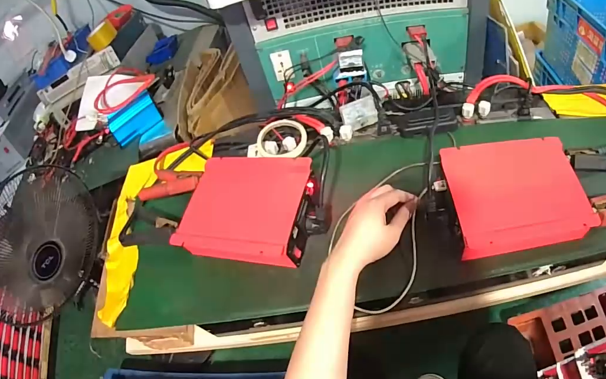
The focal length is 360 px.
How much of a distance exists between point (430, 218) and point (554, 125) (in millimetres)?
357

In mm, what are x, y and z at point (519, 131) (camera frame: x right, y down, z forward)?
(390, -121, 579)

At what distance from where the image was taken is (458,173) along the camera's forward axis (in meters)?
0.474

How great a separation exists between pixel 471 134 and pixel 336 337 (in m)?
0.424

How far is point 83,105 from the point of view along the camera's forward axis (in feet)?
3.475

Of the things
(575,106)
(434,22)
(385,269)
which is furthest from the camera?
(434,22)

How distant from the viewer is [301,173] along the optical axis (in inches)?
21.86

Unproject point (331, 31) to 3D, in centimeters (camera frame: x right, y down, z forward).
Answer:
(4.5, -35.0, 75.3)

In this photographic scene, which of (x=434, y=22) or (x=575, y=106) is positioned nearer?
(x=575, y=106)

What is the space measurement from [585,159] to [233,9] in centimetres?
72.6

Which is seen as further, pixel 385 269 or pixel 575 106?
pixel 575 106

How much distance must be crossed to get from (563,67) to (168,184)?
1.120 m

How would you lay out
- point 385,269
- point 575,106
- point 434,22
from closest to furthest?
point 385,269, point 575,106, point 434,22

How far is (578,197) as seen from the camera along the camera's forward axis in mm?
393

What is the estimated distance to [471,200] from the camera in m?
0.442

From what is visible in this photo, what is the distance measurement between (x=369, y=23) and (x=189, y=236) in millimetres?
563

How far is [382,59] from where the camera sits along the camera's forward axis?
817 mm

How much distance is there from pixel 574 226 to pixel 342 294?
0.318 meters

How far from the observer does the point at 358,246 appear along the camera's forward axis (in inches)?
17.92

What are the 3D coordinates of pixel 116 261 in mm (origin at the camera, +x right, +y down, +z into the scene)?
(-377, 123, 639)

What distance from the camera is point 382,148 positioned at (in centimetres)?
61.3

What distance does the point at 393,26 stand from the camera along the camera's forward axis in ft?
2.401
